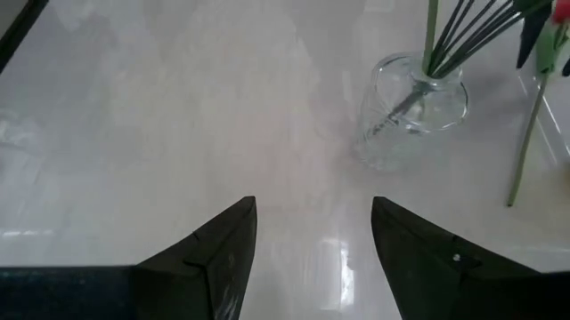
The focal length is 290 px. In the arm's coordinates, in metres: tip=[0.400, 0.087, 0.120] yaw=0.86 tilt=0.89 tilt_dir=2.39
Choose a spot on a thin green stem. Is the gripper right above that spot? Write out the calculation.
Thin green stem: pixel (523, 150)
Going straight down, the gripper lands at: (293, 269)
Error right in the picture ≈ 0.229 m
Error up in the picture ≈ 0.114 m
Picture right, in the arm's axes = (cos(yaw), sin(yaw)) = (cos(0.86), sin(0.86)) = (0.652, 0.758)
Picture up, in the arm's axes = (-sin(yaw), cos(yaw)) = (-0.758, 0.652)
Move = error right * picture right + error up * picture up = 0.229 * (0.652, 0.758) + 0.114 * (-0.758, 0.652) = (0.063, 0.248) m
New position = tip + move = (0.400, 0.087) + (0.063, 0.248) = (0.463, 0.335) m
Distance to move = sqrt(0.063^2 + 0.248^2) = 0.256 m
Lined up (within 0.02 m)? 0.256 >= 0.02, so no
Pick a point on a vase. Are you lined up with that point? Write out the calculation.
Vase: pixel (414, 105)
Going straight down, the gripper lands at: (293, 269)
Error right in the picture ≈ 0.063 m
Error up in the picture ≈ 0.071 m
Picture right, in the arm's axes = (cos(yaw), sin(yaw)) = (cos(0.86), sin(0.86)) = (0.652, 0.758)
Picture up, in the arm's axes = (-sin(yaw), cos(yaw)) = (-0.758, 0.652)
Move = error right * picture right + error up * picture up = 0.063 * (0.652, 0.758) + 0.071 * (-0.758, 0.652) = (-0.013, 0.094) m
New position = tip + move = (0.400, 0.087) + (-0.013, 0.094) = (0.387, 0.181) m
Distance to move = sqrt((-0.013)^2 + 0.094^2) = 0.095 m
Lined up (within 0.02 m)? 0.095 >= 0.02, so no
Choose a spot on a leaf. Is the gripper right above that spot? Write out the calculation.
Leaf: pixel (535, 21)
Going straight down, the gripper lands at: (293, 269)
Error right in the picture ≈ 0.224 m
Error up in the picture ≈ 0.211 m
Picture right, in the arm's axes = (cos(yaw), sin(yaw)) = (cos(0.86), sin(0.86)) = (0.652, 0.758)
Picture up, in the arm's axes = (-sin(yaw), cos(yaw)) = (-0.758, 0.652)
Move = error right * picture right + error up * picture up = 0.224 * (0.652, 0.758) + 0.211 * (-0.758, 0.652) = (-0.014, 0.307) m
New position = tip + move = (0.400, 0.087) + (-0.014, 0.307) = (0.386, 0.394) m
Distance to move = sqrt((-0.014)^2 + 0.307^2) = 0.307 m
Lined up (within 0.02 m)? 0.307 >= 0.02, so no
